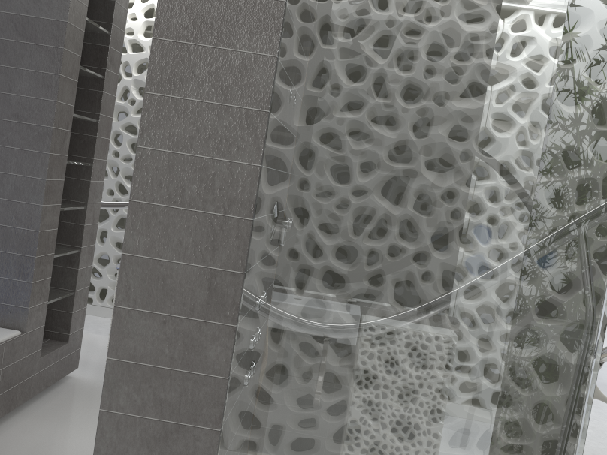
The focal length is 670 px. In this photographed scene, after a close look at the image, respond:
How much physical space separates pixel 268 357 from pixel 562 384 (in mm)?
719

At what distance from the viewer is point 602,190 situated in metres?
1.57

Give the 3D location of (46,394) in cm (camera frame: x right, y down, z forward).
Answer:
(-148, 96, 389)

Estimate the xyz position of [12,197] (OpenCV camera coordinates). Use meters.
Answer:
(-1.48, -0.16, 3.43)

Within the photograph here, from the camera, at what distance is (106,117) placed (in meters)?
4.07

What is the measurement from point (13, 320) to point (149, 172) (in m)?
2.22

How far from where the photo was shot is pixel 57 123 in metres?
3.43

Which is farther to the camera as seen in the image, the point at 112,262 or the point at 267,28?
the point at 112,262

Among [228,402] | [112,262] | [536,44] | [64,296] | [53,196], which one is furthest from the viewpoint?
[112,262]

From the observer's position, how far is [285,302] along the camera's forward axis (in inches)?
64.6

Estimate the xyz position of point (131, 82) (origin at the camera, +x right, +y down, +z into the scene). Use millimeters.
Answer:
(-1634, -1379, 6357)

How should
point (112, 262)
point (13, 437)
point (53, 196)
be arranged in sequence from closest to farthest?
point (13, 437) → point (53, 196) → point (112, 262)

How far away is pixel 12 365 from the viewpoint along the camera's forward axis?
133 inches

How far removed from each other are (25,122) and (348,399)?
2516 millimetres

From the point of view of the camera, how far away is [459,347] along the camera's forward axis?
63.7 inches

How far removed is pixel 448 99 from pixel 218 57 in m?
0.56

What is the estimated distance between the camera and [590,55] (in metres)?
1.56

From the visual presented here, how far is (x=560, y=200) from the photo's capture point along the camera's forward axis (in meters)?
1.58

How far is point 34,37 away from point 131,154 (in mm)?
3037

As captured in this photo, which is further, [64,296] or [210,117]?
[64,296]

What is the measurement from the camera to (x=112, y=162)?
6431 mm

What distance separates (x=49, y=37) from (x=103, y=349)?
2.43m

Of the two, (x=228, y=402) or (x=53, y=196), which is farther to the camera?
(x=53, y=196)
